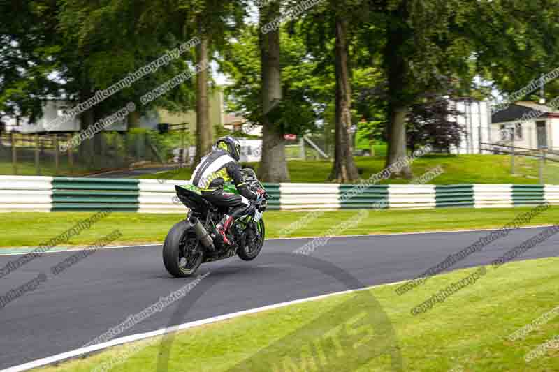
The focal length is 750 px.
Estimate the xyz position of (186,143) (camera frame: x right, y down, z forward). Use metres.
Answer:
(-5.91, -2.70, 47.50)

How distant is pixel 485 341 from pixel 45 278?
217 inches

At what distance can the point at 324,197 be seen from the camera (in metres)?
22.4

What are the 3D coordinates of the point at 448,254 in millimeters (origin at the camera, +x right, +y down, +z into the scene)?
(2829, 1148, 12562)

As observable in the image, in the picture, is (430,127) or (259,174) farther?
(430,127)

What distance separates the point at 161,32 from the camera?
2691 cm

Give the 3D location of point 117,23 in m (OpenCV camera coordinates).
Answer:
(-5.62, -5.63, 25.91)

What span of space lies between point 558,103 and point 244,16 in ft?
56.1

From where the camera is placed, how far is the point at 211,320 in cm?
702

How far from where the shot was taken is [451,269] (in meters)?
10.7

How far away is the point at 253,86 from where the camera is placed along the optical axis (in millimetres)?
48125

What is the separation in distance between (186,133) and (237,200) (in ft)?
123

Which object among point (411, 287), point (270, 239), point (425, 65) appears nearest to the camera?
point (411, 287)

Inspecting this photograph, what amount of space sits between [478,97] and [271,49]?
18.6 metres

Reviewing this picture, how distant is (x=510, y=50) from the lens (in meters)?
29.1

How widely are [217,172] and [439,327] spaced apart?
4.07 metres

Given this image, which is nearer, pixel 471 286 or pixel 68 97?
pixel 471 286

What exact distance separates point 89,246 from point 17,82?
2423cm

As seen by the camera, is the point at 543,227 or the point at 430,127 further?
the point at 430,127

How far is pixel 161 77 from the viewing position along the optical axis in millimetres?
37406

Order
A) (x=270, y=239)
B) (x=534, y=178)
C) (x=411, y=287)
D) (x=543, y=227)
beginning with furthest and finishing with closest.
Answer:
(x=534, y=178)
(x=543, y=227)
(x=270, y=239)
(x=411, y=287)

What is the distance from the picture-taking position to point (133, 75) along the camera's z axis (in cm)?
3319

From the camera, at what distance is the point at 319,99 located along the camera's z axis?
150ft
